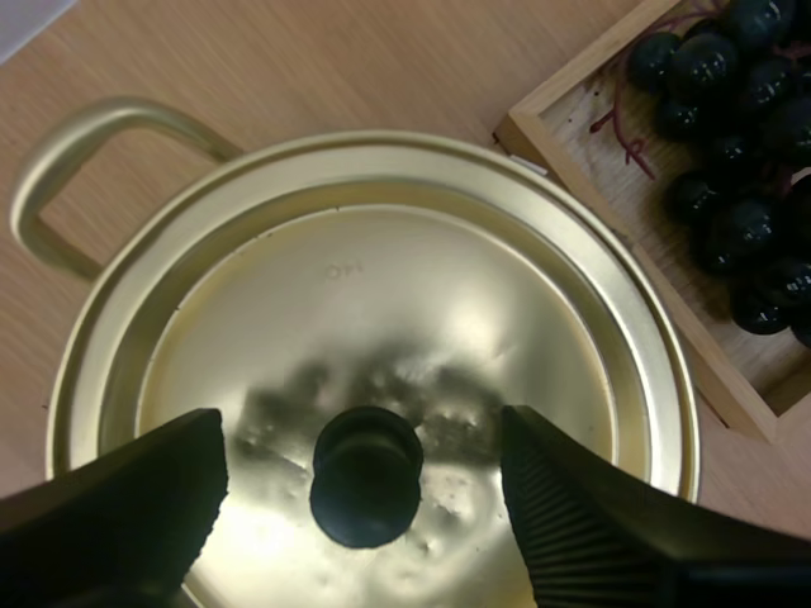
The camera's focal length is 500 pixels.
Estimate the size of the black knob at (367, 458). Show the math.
Physical size ≈ 3.1 cm
Endpoints: (362, 547), (371, 407)
Size in pixels = √((371 - 362)² + (547 - 407)²) = 140 px
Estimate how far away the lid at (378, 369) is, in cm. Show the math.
Physical size ≈ 16.5 cm
Endpoints: (61, 369), (684, 369)
Size in pixels = 684 - 61 = 623 px
Depth = focal length × physical size / size in pixels = 500 × 16.5 / 623 = 13.2 cm
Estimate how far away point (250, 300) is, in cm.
13.5
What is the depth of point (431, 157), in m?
0.13
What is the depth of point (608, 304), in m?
0.13
